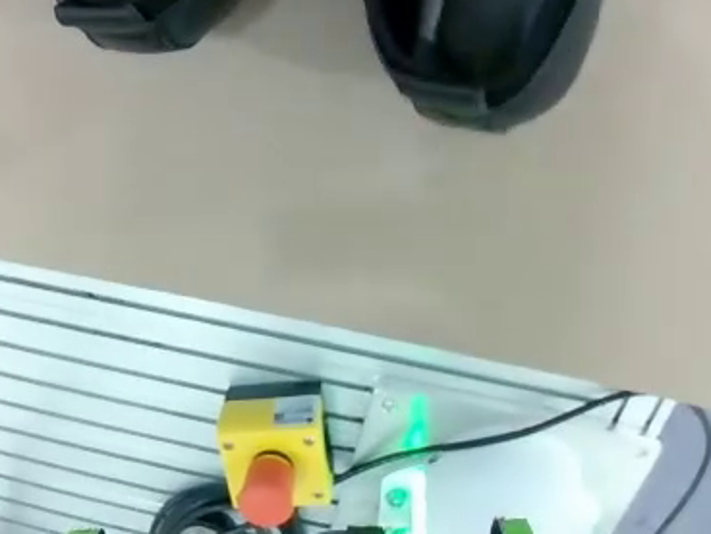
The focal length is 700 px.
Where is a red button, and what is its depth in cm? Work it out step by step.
Position in the image: (265, 500)
Edges: (265, 453), (265, 527)
Size in pixels = 527 - 453 = 74 px
True size ≈ 5.1 cm
Depth = focal length · true size / size in pixels = 700 · 5.1 / 74 = 48.2 cm
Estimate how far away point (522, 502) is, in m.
0.460
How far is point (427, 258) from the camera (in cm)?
31.1
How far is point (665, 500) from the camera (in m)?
1.493
